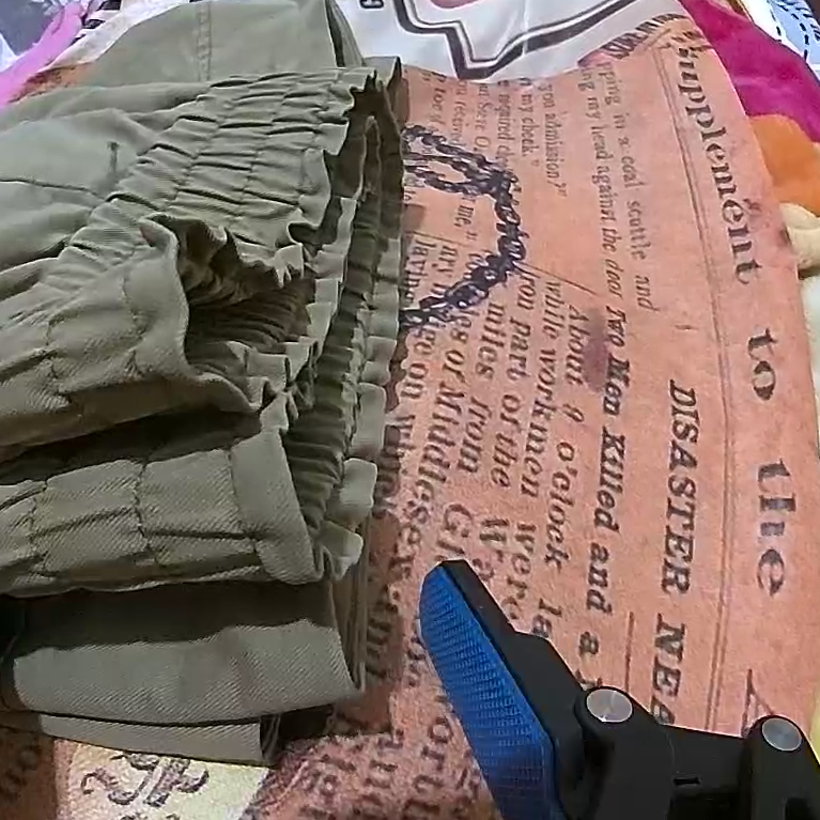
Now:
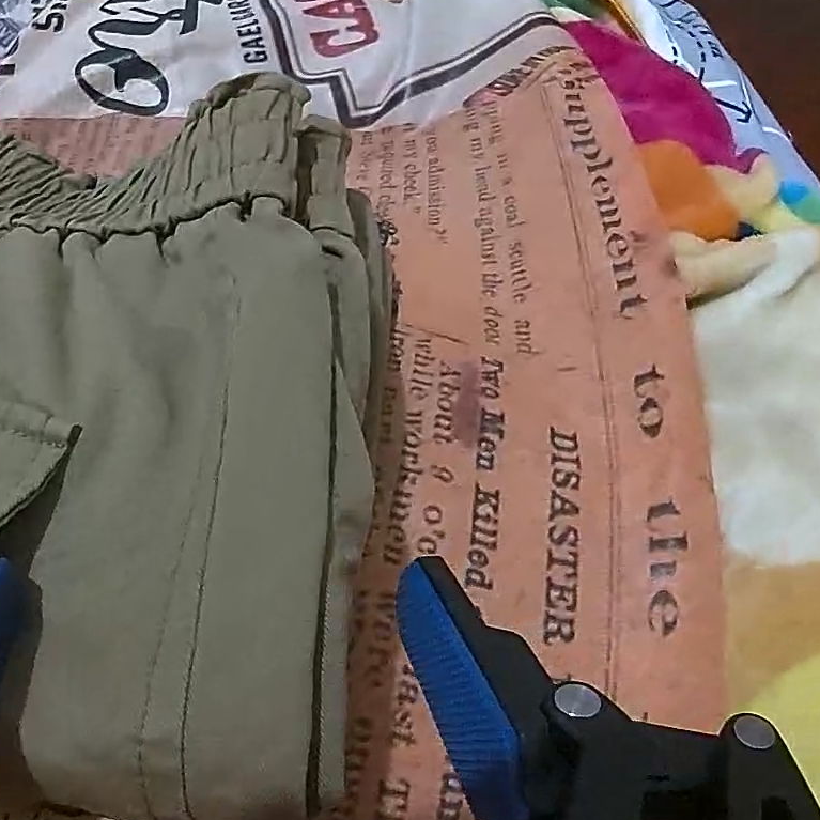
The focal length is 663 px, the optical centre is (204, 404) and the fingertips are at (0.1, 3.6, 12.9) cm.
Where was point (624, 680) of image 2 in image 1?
[733, 635]
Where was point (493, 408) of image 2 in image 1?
[619, 356]
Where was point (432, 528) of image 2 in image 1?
[565, 465]
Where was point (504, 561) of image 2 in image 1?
[629, 505]
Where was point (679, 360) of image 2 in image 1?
[791, 328]
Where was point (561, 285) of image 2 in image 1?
[680, 246]
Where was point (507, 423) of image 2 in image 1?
[631, 372]
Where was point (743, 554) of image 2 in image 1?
out of view
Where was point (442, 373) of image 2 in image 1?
[571, 317]
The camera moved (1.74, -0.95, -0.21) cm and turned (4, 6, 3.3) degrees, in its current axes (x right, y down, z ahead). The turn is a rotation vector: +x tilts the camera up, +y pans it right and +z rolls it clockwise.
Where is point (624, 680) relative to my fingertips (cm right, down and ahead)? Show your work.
Match in image 1: (733, 635)
Lens distortion: too large to triangulate
Depth by eye ≈ 12.3 cm
Right of the camera ≈ 9.9 cm
Down from the camera ≈ 6.5 cm
Offset = (right, down, depth) - fingertips = (9.9, 6.5, 12.3) - (0.1, 3.6, 12.9) = (9.8, 2.9, -0.6) cm
If I closed now, would that point be between the fingertips? no
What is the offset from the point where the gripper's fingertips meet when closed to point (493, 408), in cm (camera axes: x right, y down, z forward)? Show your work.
Match in image 1: (619, 356)
Lens distortion: too large to triangulate
Depth by eye ≈ 17.7 cm
Right of the camera ≈ 8.3 cm
Down from the camera ≈ 0.1 cm
Offset = (right, down, depth) - fingertips = (8.3, 0.1, 17.7) - (0.1, 3.6, 12.9) = (8.2, -3.5, 4.8) cm
If I closed now, would that point be between the fingertips? no
